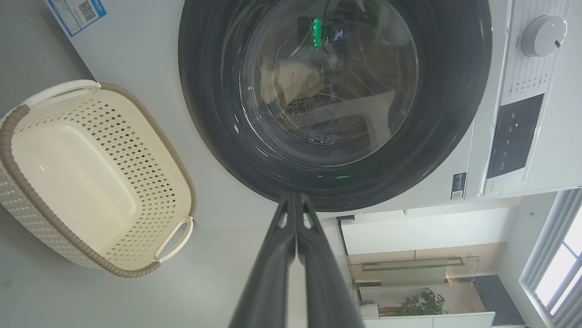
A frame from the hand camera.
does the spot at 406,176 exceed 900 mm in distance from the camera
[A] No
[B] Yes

A

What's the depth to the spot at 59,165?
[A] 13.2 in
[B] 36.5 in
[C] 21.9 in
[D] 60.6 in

A

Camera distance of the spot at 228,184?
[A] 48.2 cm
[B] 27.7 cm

A

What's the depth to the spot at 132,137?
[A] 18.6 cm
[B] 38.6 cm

B

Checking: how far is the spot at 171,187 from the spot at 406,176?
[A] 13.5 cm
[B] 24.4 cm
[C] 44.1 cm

C

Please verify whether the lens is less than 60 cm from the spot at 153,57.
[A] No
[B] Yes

B

